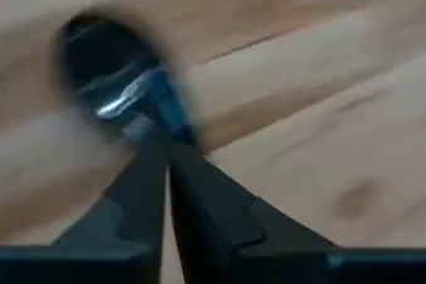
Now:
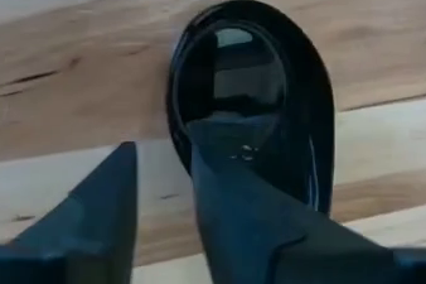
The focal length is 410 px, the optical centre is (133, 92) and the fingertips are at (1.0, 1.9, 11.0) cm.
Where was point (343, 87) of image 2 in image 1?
[194, 48]
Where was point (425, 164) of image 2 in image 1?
[268, 91]
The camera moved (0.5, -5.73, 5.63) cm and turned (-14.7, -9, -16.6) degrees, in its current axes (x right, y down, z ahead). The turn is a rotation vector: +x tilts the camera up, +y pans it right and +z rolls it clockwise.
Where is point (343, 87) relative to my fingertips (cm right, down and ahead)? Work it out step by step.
Match in image 1: (194, 48)
Lens distortion: small
Corrected for the turn = (194, 48) rotated by (14.7, 9, 16.6) degrees = (295, -35)
Disparity in y = -35 − 87 = -122 px
Pixels from centre = -35 − 92 = -127 px
Depth = (focal length × move down − pixels from centre × move ahead) / disparity = (410 × (-5.73) − (-127) × 5.63) / (-122) = (-2349.3 − (-715.01)) / (-122) = -1634.29 / (-122) = 13.4 cm
Right of the camera = (x − centre x) × depth / focal length = (343 − 133) × 13.4 / 410 = 6.9 cm
Down from the camera = (y − centre y) × depth / focal length = (87 − 92) × 13.4 / 410 = -0.2 cm
Offset = (right, down, depth) − fingertips = (6.9, -0.2, 13.4) − (1.0, 1.9, 11.0) = (5.9, -2.1, 2.4) cm
Between the fingers? no
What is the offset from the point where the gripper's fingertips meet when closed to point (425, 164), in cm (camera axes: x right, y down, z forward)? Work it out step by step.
Match in image 1: (268, 91)
Lens distortion: small
Corrected for the turn = (268, 91) rotated by (14.7, 9, 16.6) degrees = (357, 34)
Disparity in y = 34 − 164 = -130 px
Pixels from centre = 34 − 92 = -58 px
Depth = (focal length × move down − pixels from centre × move ahead) / disparity = (410 × (-5.73) − (-58) × 5.63) / (-130) = (-2349.3 − (-326.54)) / (-130) = -2022.76 / (-130) = 15.6 cm
Right of the camera ≈ 11.3 cm
Down from the camera ≈ 2.8 cm
Offset = (right, down, depth) − fingertips = (11.3, 2.8, 15.6) − (1.0, 1.9, 11.0) = (10.3, 0.9, 4.6) cm
Between the fingers? no
